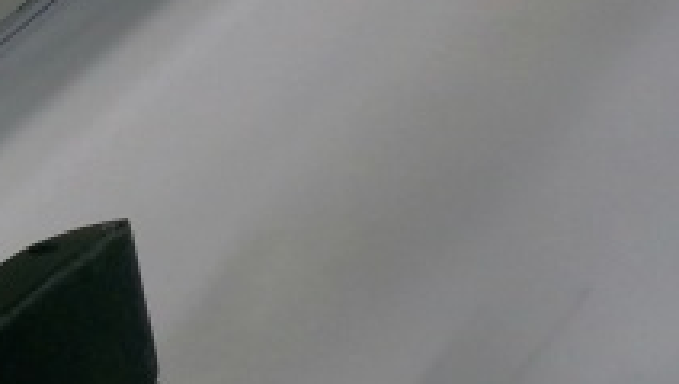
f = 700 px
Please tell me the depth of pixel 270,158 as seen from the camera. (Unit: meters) 0.181 m.
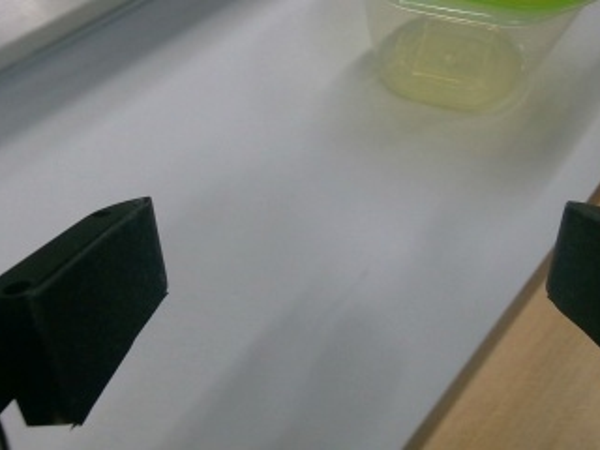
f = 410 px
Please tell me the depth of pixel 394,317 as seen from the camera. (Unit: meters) 0.140 m.
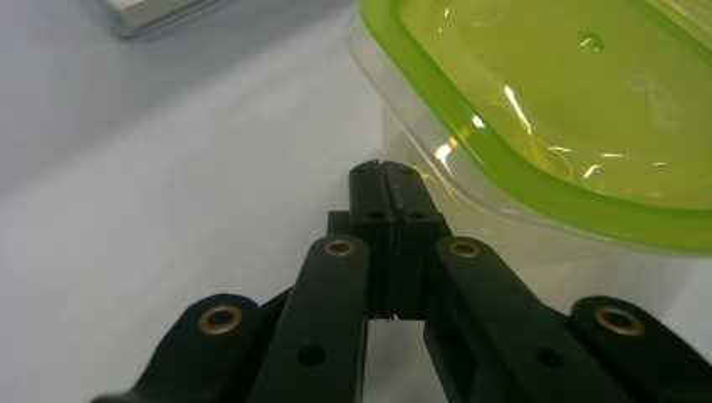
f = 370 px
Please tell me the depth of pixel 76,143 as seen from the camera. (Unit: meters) 0.137 m.
